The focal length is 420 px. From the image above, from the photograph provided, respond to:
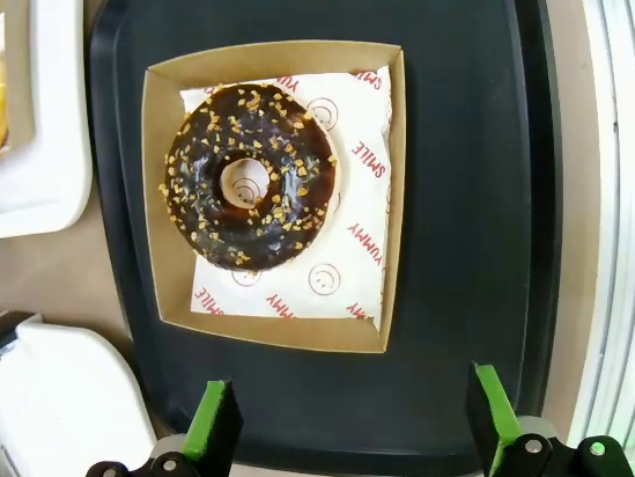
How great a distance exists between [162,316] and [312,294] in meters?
0.087

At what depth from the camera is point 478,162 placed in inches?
7.94

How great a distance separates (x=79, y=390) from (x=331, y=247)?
263 millimetres

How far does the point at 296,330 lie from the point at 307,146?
0.102m

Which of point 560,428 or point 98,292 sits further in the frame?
point 98,292

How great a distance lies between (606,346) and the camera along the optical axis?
33.6 centimetres

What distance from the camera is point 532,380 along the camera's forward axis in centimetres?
21.6

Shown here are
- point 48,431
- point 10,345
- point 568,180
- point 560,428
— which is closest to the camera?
point 568,180

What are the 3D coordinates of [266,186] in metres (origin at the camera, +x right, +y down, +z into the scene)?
(-0.025, -0.025, 0.201)

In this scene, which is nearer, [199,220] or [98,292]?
[199,220]

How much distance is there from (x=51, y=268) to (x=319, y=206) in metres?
0.246

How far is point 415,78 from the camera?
0.200m

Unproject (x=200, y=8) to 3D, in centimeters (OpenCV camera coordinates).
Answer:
(-6.9, -13.7, 21.8)

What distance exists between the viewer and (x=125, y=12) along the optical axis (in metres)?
0.228

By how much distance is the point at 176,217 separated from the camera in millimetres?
208

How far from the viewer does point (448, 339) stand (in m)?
0.226

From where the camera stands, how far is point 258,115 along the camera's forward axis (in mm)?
186

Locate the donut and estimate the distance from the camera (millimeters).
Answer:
(250,176), 203 millimeters
